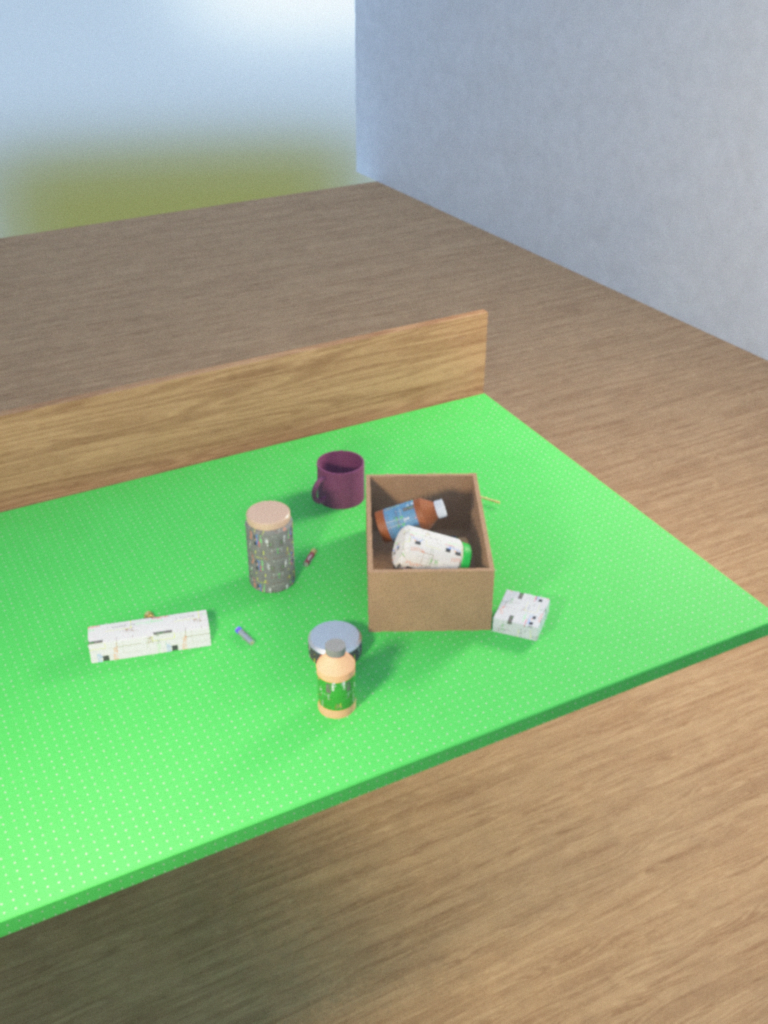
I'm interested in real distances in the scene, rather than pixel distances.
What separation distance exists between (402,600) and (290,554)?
0.729 feet

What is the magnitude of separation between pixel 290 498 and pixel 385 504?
22.5 centimetres

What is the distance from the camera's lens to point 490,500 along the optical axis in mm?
2133

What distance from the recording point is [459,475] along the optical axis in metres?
1.998

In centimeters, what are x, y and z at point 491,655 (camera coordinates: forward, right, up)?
(176.5, 17.1, -22.8)

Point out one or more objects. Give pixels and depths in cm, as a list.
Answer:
- bottle (336, 680): 160.3 cm

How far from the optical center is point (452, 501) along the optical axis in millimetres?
2028

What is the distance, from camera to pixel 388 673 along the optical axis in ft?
5.670

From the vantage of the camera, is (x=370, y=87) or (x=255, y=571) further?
(x=370, y=87)

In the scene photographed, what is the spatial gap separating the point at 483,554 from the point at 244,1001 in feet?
3.338

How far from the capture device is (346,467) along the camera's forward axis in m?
2.174

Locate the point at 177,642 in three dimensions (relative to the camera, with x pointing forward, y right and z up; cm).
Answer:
(176.4, -32.8, -20.8)

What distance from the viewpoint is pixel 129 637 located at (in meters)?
1.741

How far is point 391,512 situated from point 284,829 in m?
0.969

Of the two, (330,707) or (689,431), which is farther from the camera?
(689,431)

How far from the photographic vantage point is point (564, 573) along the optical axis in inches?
76.82

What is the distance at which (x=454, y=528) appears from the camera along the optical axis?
2.060m

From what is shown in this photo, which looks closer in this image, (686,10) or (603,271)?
(686,10)
